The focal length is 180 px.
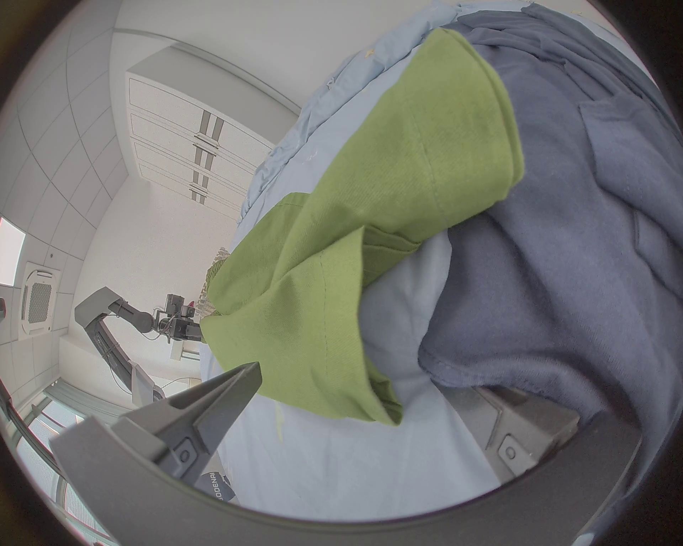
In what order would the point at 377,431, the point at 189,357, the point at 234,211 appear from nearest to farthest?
the point at 377,431
the point at 234,211
the point at 189,357

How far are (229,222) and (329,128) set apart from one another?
8.491 feet

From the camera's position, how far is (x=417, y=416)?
6.6cm

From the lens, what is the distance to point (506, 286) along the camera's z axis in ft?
0.17

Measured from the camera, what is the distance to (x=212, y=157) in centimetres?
125.7

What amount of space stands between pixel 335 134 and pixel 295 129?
37.8 centimetres

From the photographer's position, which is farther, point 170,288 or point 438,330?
point 170,288

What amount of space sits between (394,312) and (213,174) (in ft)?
6.94

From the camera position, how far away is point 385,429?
7.4 cm

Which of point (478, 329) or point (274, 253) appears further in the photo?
point (274, 253)

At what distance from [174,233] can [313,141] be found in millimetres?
2764

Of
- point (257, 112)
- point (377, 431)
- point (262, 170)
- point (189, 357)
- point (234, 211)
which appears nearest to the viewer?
point (377, 431)

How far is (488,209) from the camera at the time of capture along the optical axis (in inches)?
2.54

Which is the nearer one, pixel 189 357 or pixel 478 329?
pixel 478 329

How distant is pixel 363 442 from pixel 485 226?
123mm

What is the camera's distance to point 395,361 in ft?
0.27

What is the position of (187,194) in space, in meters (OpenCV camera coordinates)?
(-1.924, -0.989, 1.797)

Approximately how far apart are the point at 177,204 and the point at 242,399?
2.96m

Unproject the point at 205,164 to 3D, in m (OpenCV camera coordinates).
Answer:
(-1.270, -1.023, 1.334)

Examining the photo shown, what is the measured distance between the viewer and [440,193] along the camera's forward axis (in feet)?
0.20

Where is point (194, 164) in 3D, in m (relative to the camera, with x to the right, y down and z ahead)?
(-1.413, -1.056, 1.325)

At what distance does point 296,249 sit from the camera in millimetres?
98

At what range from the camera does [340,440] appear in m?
0.09
